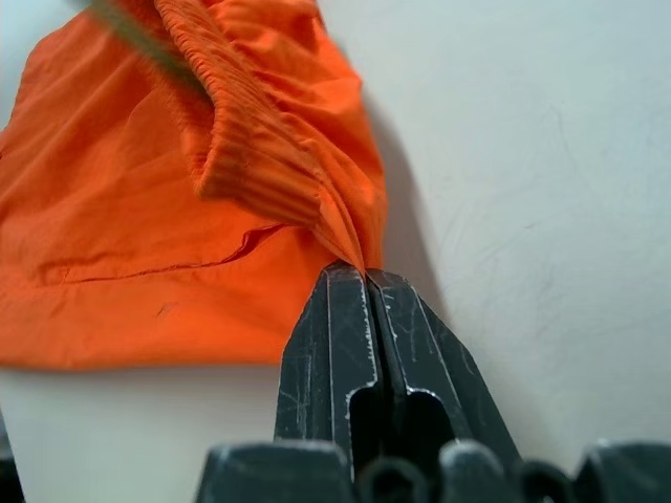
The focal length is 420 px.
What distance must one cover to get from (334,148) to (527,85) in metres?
0.07

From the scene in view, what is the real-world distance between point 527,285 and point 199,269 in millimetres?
106

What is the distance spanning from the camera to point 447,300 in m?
0.12

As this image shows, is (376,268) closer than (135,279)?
Yes

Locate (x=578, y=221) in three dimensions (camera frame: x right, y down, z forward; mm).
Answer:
(69, -8, 114)

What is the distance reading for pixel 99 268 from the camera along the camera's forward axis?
7.25 inches

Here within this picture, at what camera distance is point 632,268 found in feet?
0.34

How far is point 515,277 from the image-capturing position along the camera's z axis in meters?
0.12

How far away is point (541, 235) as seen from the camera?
11.7cm

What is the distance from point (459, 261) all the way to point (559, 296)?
0.03 m

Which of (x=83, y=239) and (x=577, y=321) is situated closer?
(x=577, y=321)

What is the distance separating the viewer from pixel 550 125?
12.6 centimetres

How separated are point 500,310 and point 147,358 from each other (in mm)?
122

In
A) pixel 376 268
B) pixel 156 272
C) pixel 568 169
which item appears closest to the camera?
pixel 376 268

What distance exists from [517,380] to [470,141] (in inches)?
2.96

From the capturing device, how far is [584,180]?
11.7 cm

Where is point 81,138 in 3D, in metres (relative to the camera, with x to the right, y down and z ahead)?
(-0.130, -0.059, 0.214)

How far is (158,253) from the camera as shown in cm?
16.5

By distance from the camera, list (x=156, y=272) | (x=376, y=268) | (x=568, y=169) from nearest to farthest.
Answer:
(x=376, y=268) → (x=568, y=169) → (x=156, y=272)

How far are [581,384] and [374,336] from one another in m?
0.07

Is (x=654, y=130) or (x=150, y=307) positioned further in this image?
(x=150, y=307)

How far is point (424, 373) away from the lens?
0.06m

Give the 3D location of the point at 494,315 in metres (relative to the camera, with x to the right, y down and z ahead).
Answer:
(0.046, 0.018, 0.114)
